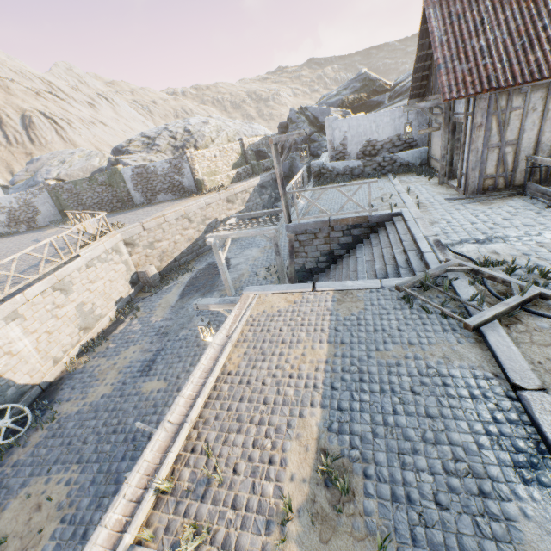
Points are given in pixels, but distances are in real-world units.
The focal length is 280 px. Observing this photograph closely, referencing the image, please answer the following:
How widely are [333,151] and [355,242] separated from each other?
7810 mm

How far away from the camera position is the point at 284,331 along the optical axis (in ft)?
16.3

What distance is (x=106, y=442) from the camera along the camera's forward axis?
24.6 feet

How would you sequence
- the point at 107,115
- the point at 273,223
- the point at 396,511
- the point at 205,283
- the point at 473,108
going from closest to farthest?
the point at 396,511, the point at 473,108, the point at 273,223, the point at 205,283, the point at 107,115

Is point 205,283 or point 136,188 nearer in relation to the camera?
point 205,283

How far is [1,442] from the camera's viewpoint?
7.91m

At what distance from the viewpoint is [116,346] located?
1142 cm

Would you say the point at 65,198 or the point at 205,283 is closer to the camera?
the point at 205,283

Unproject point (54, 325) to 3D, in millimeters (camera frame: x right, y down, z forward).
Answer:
(-8579, 1957, 10703)

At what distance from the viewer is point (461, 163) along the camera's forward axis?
363 inches

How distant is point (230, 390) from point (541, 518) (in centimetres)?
338

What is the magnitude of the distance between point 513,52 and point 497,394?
963 centimetres

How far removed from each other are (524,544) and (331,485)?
1.50m

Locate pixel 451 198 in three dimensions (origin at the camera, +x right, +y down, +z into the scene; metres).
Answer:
(5.77, -2.53, 9.03)

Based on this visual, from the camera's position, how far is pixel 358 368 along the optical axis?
12.9ft

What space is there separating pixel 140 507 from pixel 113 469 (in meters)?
5.32

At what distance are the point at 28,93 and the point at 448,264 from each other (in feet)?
241

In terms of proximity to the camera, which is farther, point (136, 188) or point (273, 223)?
point (136, 188)

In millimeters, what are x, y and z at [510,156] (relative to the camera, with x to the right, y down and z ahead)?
(7032, -3574, 8258)

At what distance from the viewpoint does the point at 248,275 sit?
581 inches

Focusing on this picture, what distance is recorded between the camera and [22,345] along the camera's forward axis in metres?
9.48

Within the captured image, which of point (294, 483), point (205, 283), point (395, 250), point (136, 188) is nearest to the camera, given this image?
point (294, 483)

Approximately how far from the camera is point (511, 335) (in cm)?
387
